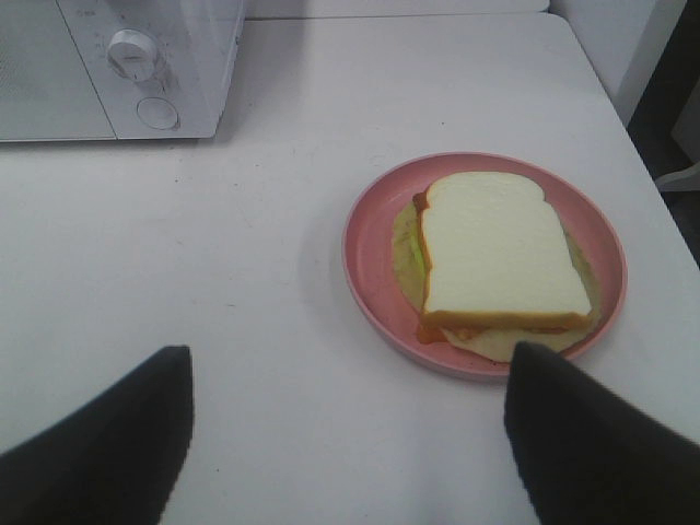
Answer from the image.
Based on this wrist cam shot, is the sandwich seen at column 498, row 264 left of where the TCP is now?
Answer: no
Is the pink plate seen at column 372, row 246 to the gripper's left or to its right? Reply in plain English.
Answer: Aligning the TCP with the pink plate seen at column 372, row 246 requires a shift to the right.
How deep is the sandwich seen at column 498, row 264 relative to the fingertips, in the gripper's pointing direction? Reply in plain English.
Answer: The axial distance from the jaws to the sandwich seen at column 498, row 264 is 23.3 centimeters.
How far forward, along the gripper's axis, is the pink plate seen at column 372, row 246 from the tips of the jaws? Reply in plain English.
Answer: The fingertips would draw even with the pink plate seen at column 372, row 246 after a forward move of 29.6 centimeters.
